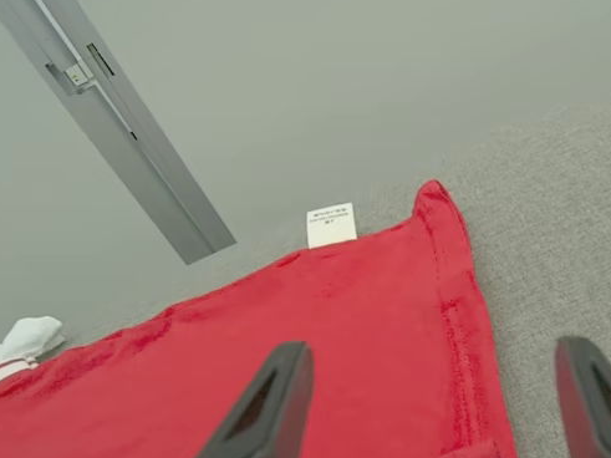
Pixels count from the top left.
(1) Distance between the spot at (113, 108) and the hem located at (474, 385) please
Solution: 24.1 inches
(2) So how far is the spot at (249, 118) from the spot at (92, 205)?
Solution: 8.5 inches
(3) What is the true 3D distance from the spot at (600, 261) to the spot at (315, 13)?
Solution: 20.0 inches
